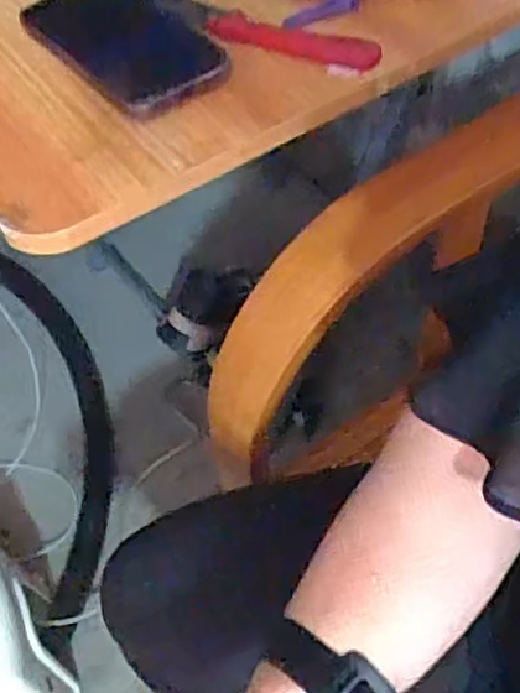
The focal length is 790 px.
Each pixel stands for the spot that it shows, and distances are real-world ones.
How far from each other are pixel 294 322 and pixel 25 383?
2.415ft

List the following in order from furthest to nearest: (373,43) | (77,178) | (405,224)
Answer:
(405,224), (373,43), (77,178)

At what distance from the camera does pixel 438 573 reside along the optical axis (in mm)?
357

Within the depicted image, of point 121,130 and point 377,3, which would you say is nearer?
point 121,130

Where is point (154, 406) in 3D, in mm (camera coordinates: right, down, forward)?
(-169, 97, 1260)

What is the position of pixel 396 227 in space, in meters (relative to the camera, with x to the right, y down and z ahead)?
(0.101, -0.088, 0.588)

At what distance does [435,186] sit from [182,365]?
2.260 ft

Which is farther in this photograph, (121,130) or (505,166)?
(505,166)

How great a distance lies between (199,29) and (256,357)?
239 millimetres

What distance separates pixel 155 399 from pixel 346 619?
0.927 meters

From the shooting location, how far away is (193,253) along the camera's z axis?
1.115 meters

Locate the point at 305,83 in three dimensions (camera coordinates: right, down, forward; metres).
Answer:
(0.030, -0.170, 0.524)

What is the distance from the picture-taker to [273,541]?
552 millimetres

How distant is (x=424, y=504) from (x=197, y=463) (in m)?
0.773

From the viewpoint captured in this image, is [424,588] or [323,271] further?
[323,271]

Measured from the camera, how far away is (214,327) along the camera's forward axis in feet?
3.625

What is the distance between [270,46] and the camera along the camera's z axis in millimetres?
554

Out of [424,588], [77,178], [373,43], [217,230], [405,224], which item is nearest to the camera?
[424,588]

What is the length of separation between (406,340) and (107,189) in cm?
35.8

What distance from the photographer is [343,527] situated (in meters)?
0.387

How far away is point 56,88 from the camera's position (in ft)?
1.754

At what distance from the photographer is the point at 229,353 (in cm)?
63.8

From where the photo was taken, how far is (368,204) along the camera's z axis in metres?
0.601
